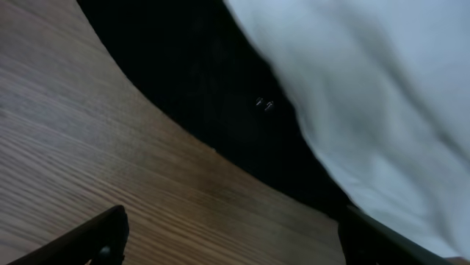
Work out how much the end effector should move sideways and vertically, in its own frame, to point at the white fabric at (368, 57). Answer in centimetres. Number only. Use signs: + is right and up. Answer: +9.0, +4.8
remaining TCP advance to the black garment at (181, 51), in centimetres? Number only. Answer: 8.9
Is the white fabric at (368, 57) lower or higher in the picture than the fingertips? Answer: higher
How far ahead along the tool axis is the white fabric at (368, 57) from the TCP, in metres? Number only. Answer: 0.094
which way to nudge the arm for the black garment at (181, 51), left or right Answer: left
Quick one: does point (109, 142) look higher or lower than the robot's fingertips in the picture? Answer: higher
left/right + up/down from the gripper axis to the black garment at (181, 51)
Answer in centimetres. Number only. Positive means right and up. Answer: -3.4, +5.2
